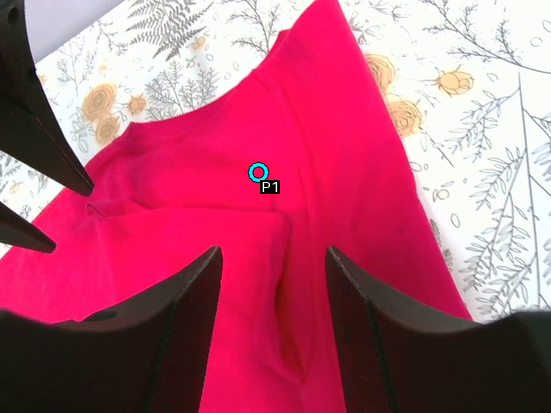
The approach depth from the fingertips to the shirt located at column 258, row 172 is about 91 mm.
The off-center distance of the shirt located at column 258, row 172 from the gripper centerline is 11 mm left.
